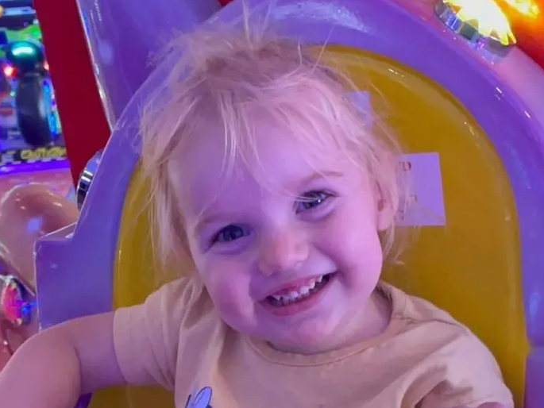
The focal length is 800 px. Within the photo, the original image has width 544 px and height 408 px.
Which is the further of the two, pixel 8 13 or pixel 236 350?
pixel 8 13

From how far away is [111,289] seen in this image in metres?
0.67

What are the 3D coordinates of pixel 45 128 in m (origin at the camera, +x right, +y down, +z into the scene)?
(-0.85, -0.28, 2.99)

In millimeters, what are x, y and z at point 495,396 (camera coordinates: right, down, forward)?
(141, 122, 505)

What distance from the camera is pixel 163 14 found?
0.71 meters

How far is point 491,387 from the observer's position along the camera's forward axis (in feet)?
1.67

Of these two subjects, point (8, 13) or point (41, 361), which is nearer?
point (41, 361)

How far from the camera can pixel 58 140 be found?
3042mm

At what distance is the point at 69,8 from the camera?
1.10 metres

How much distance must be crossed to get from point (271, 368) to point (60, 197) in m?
0.56

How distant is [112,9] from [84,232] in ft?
0.68

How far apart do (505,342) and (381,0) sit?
10.2 inches

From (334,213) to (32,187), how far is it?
2.08 ft

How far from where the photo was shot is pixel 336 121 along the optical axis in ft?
1.75

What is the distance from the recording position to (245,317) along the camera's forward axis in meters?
0.52

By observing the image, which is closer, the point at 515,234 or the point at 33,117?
the point at 515,234

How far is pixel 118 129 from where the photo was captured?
67 cm

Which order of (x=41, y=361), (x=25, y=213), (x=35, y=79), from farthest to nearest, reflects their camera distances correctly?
(x=35, y=79)
(x=25, y=213)
(x=41, y=361)

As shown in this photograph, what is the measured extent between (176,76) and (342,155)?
0.15m

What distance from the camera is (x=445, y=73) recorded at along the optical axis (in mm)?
560

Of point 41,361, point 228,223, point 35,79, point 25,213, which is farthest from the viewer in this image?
point 35,79

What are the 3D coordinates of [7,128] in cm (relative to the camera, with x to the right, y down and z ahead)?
(-102, -29, 307)

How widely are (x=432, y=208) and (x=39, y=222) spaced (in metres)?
0.58
